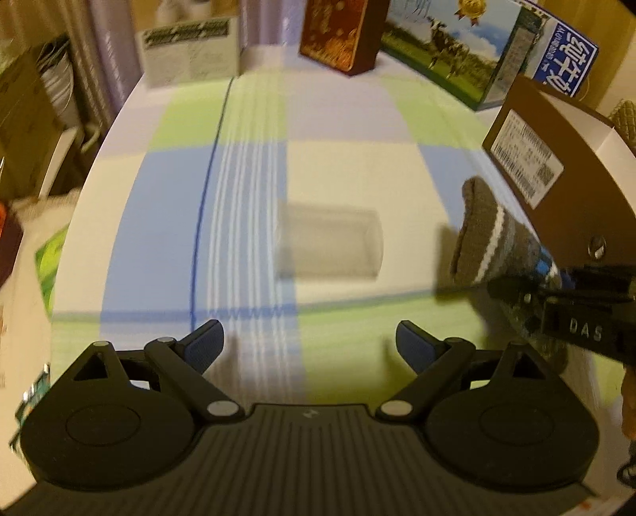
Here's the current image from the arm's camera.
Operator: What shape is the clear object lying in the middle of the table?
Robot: Roughly cylindrical, like a cup
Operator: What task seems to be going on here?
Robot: Handling a clear plastic cup on a table
Operator: Along the viewing direction, how far away is the red-brown box located at (341, 35), in centimetres?
Robot: around 32.8 cm
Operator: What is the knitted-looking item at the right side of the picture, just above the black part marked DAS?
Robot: It looks like a grey-brown sock or knitted cover with a white stripe, over the end of another gripper or tool.
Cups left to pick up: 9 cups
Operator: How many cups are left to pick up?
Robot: 9 cups
